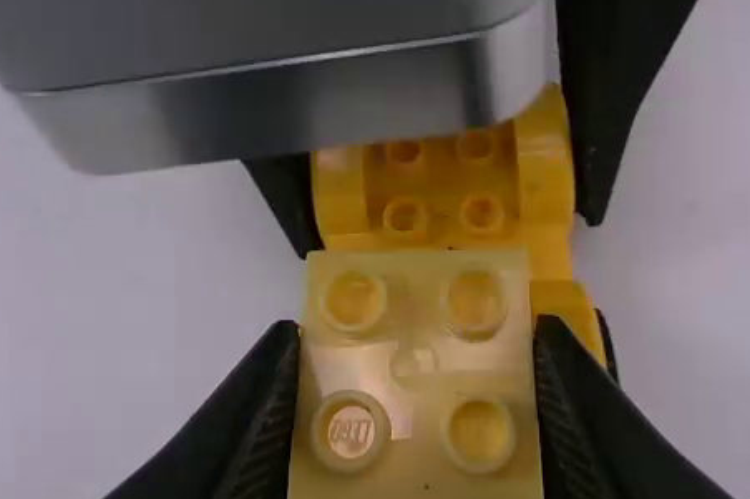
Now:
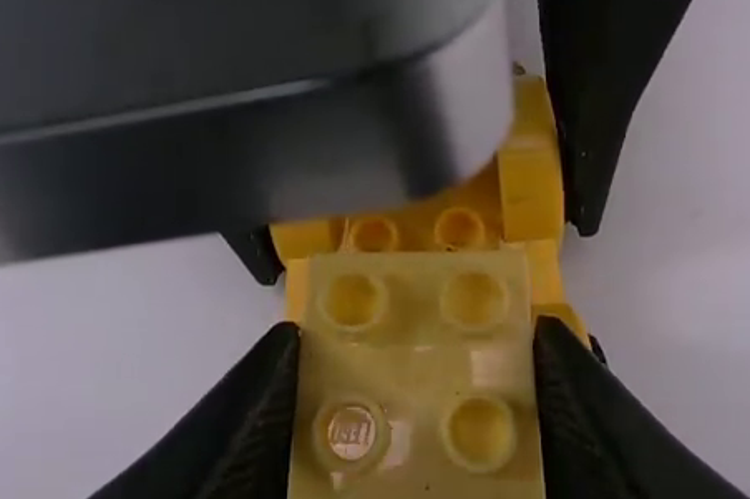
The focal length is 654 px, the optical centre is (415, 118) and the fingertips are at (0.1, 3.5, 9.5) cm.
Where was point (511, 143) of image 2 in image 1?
[531, 135]
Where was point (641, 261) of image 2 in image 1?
[642, 249]
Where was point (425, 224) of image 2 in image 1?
[452, 208]
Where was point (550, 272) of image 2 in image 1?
[561, 258]
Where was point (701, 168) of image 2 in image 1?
[693, 168]
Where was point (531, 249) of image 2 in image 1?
[536, 244]
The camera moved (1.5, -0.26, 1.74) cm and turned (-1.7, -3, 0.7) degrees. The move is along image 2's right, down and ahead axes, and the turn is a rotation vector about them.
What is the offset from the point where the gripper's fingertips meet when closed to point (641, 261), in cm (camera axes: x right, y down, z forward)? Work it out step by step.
In image 1: (642, 249)
Lens distortion: small
With the camera's turn undone = (642, 249) rotated by (1.7, 3, -0.7) degrees = (681, 228)
Disparity in x = 681 - 641 = 40 px
Pixels from centre = 681 - 415 = 266 px
Depth = (focal length * move right - pixels from centre * move ahead) / disparity = (654 * 1.5 - 266 * 1.74) / 40 = (981 - 462.84) / 40 = 518.16 / 40 = 13.0 cm
Right of the camera = (x - centre x) * depth / focal length = (641 - 415) * 13.0 / 654 = 4.5 cm
Down from the camera = (y - centre y) * depth / focal length = (261 - 118) * 13.0 / 654 = 2.8 cm
Offset = (right, down, depth) - fingertips = (4.5, 2.8, 13.0) - (0.1, 3.5, 9.5) = (4.4, -0.7, 3.5) cm
Would closing now pinch that exact spot? no
